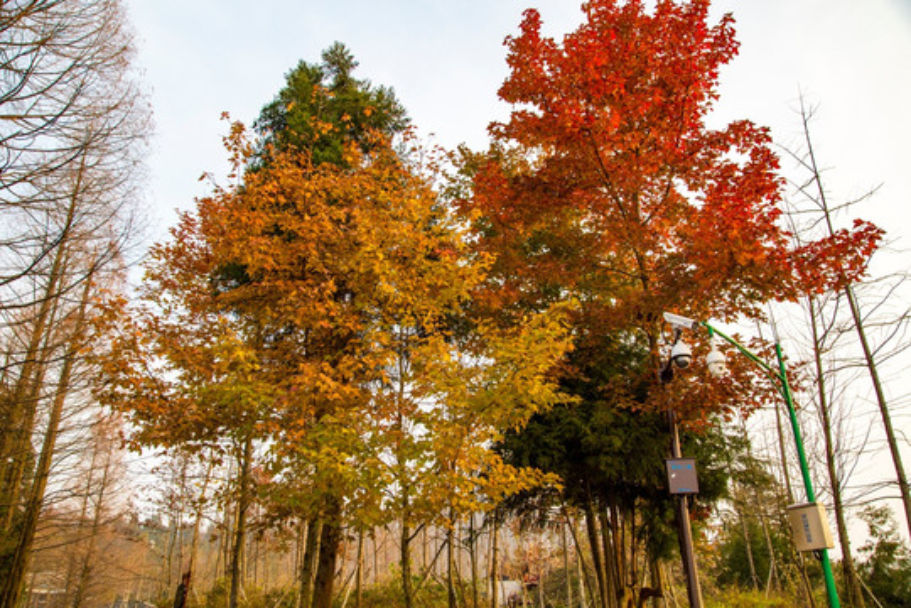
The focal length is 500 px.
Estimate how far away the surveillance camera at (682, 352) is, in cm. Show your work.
Edges: (681, 339), (681, 369)
Physical size ≈ 34.5 cm
Apparent size = 369 − 339 = 30 px
Depth = focal length × physical size ÷ apparent size = 500 × 34.5 ÷ 30 = 575.0 cm
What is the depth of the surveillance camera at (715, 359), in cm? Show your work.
Edges: (714, 345), (716, 378)
Physical size ≈ 38.1 cm
Apparent size = √((716 − 714)² + (378 − 345)²) = 33 px
Depth = focal length × physical size ÷ apparent size = 500 × 38.1 ÷ 33 = 577.3 cm
